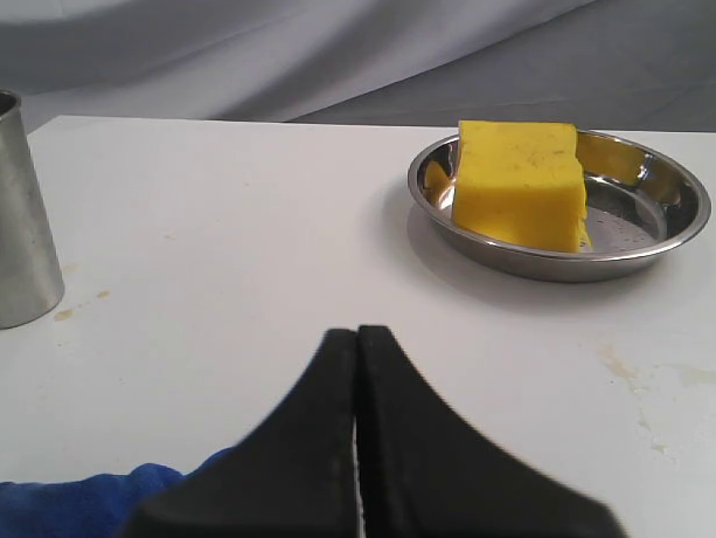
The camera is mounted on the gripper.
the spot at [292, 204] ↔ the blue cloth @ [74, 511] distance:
332 millimeters.
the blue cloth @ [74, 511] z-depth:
260 millimeters.
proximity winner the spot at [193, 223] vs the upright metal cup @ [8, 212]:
The upright metal cup @ [8, 212].
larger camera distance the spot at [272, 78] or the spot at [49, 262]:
The spot at [272, 78].
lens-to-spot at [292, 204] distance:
539 millimeters.
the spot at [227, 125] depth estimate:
698 millimeters.
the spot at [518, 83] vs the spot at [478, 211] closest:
The spot at [478, 211].
